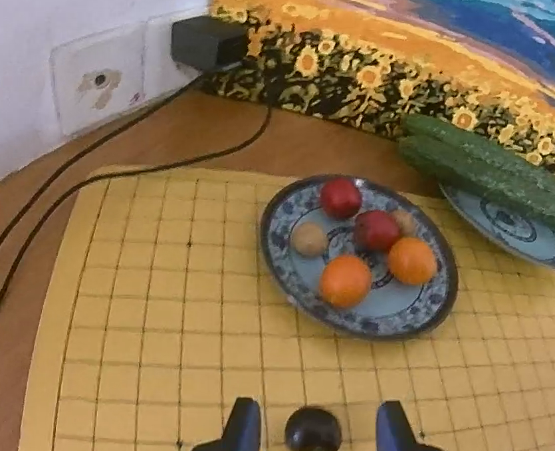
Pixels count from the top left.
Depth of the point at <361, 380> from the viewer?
22.6 cm.
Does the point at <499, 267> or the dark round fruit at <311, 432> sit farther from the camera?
I think the point at <499, 267>.
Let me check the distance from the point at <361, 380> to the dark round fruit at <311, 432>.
Around 6.0 cm, point to point.
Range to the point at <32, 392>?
The camera is 18.4 cm from the point at <32, 392>.
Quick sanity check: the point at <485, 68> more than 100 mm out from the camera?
Yes
